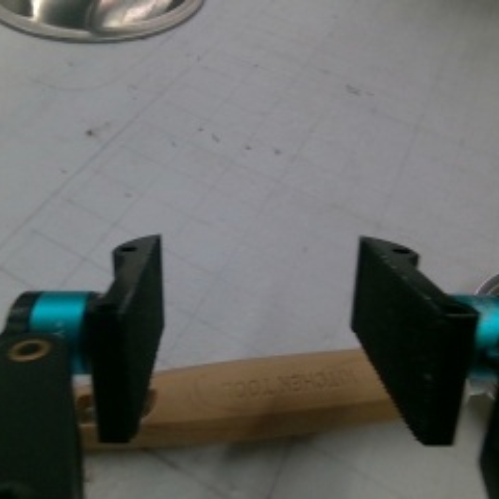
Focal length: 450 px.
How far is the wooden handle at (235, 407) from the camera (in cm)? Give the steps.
Physical size: about 2.2 cm
Edges: (231, 363), (239, 440)
Apparent size = sqrt((239 - 231)^2 + (440 - 363)^2) = 77 px
Depth = focal length * physical size / apparent size = 450 * 2.2 / 77 = 12.9 cm
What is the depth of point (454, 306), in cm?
7.3
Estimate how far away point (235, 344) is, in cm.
15.8
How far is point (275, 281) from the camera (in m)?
0.175
